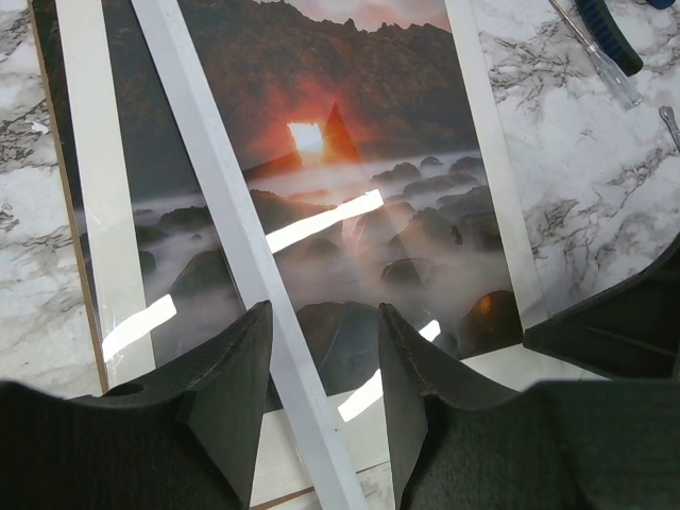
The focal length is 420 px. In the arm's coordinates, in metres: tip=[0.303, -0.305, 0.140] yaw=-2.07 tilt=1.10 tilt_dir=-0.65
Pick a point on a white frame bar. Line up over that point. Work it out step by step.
White frame bar: at (312, 419)
Spot straight below the gripper: (277, 326)
Error right in the image: about 0.025 m
Error up in the image: about -0.057 m
Image right, in the arm's axes = (cos(yaw), sin(yaw)) = (cos(-2.07), sin(-2.07)) = (-0.479, -0.878)
Image up, in the arm's axes = (-sin(yaw), cos(yaw)) = (0.878, -0.479)
Move = error right * image right + error up * image up = 0.025 * (-0.479, -0.878) + (-0.057) * (0.878, -0.479) = (-0.062, 0.005) m
Target = tip + move = (0.303, -0.305) + (-0.062, 0.005) = (0.241, -0.300) m
Length of the move = sqrt((-0.062)^2 + 0.005^2) = 0.062 m
Lined up before moving (within 0.02 m)? 0.062 >= 0.02, so no
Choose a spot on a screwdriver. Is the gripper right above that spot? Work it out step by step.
Screwdriver: at (614, 79)
Spot straight below the gripper: (277, 326)
Error right in the image: about 0.308 m
Error up in the image: about 0.234 m
Image right, in the arm's axes = (cos(yaw), sin(yaw)) = (cos(-2.07), sin(-2.07)) = (-0.479, -0.878)
Image up, in the arm's axes = (-sin(yaw), cos(yaw)) = (0.878, -0.479)
Move = error right * image right + error up * image up = 0.308 * (-0.479, -0.878) + 0.234 * (0.878, -0.479) = (0.058, -0.383) m
Target = tip + move = (0.303, -0.305) + (0.058, -0.383) = (0.361, -0.688) m
Length of the move = sqrt(0.058^2 + (-0.383)^2) = 0.387 m
Lined up (within 0.02 m)? 0.387 >= 0.02, so no
